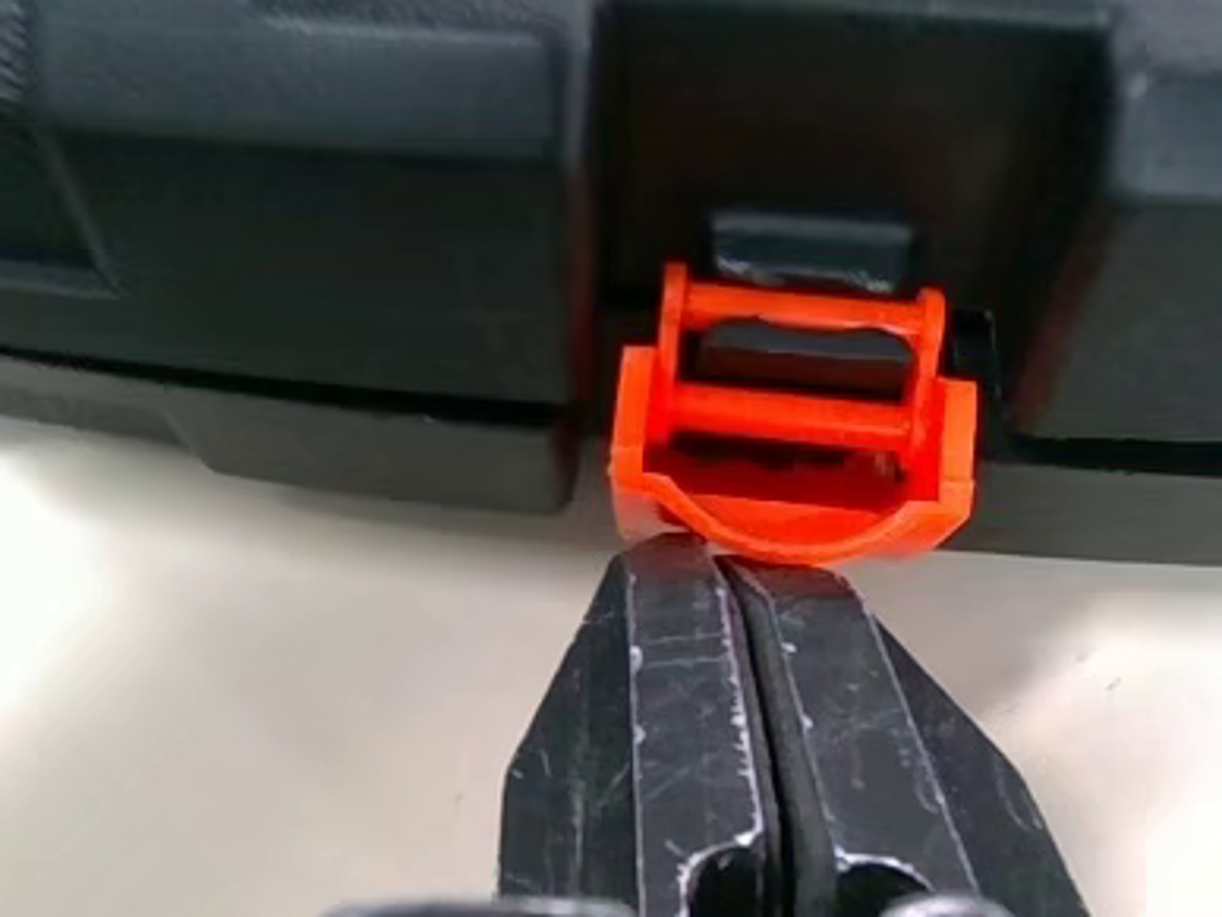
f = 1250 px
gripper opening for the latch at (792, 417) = 1.1 inches
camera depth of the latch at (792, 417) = 3.9 inches
